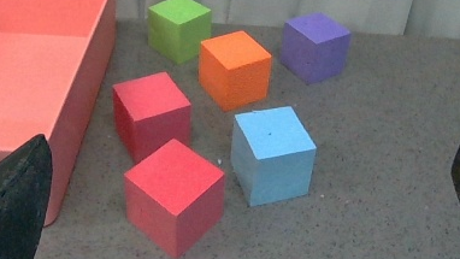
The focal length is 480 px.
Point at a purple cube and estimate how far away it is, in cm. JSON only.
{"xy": [316, 43], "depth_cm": 57.2}
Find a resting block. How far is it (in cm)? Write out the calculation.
Pixel: (178, 22)
Endpoints: (160, 52), (193, 1)
Size in the image = sqrt((193 - 160)^2 + (52 - 1)^2) = 61 px
Physical size ≈ 8.1 cm
Distance = focal length * physical size / size in the image = 480 * 8.1 / 61 = 63.7 cm
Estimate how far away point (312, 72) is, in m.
0.596
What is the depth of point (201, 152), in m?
0.496
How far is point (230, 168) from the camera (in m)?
0.477
